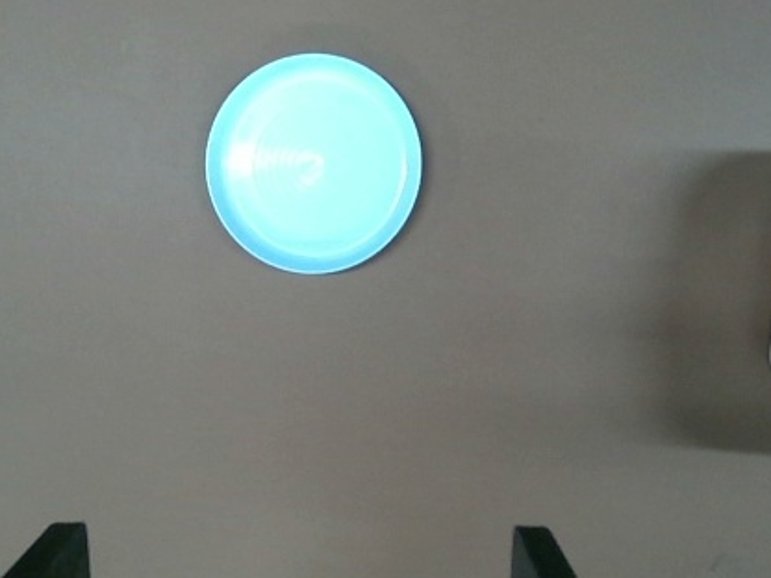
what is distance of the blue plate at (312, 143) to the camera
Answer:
Close to 0.624 m.
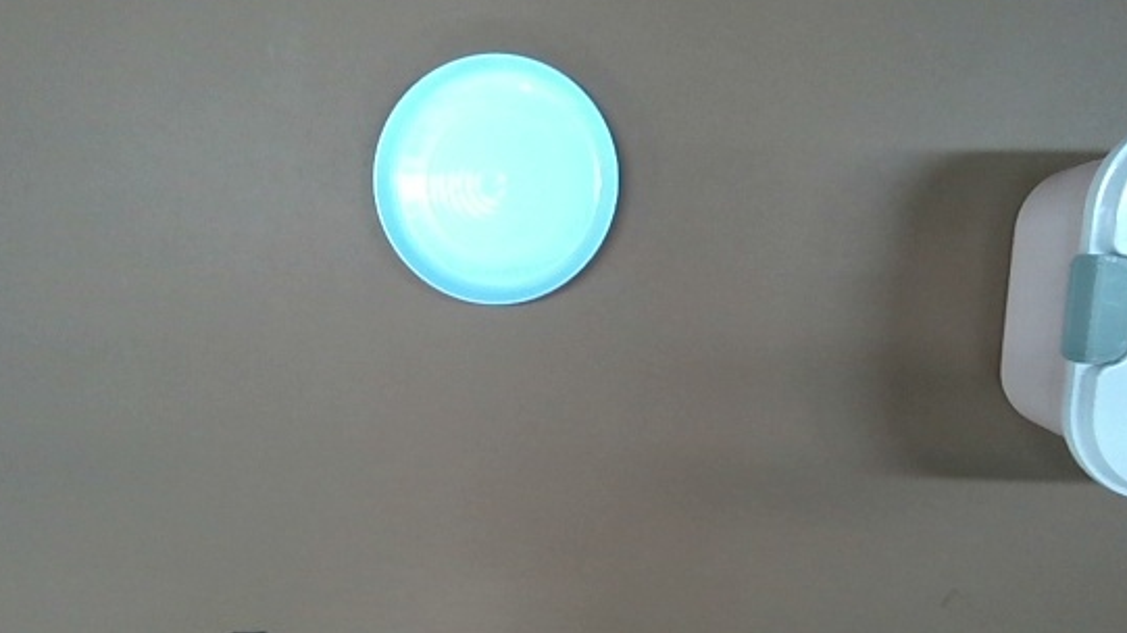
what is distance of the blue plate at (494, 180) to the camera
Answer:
Close to 0.623 m.
